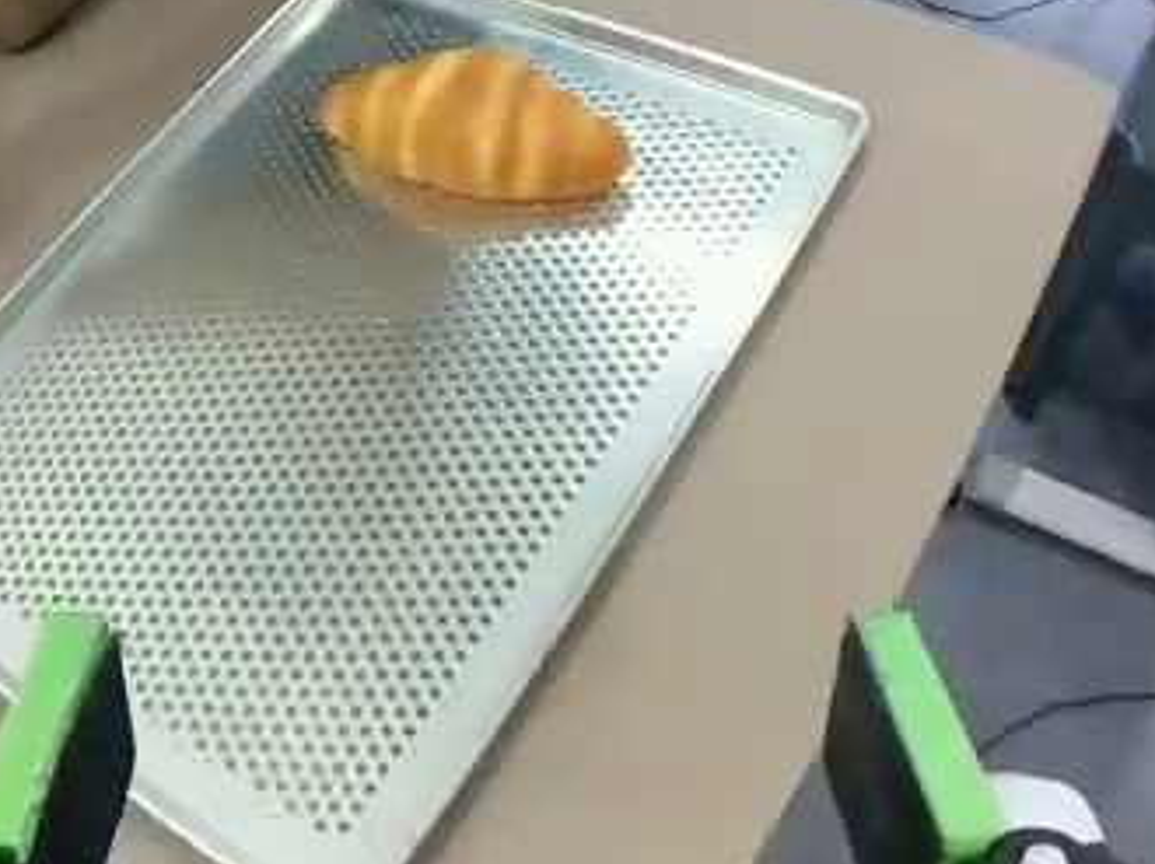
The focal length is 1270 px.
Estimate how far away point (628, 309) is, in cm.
51.5
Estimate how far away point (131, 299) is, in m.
0.564
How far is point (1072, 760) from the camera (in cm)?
115.3
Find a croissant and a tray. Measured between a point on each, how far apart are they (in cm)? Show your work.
Croissant: at (474, 124), depth ≈ 53.5 cm
Tray: at (264, 540), depth ≈ 47.9 cm
Gap in the image plane ≈ 18.6 cm
Depth gap = 53.5 - 47.9 = 5.6 cm
Distance = √(gap in the image plane² + depth gap²) = √(18.6² + 5.6²) = 19.4 cm
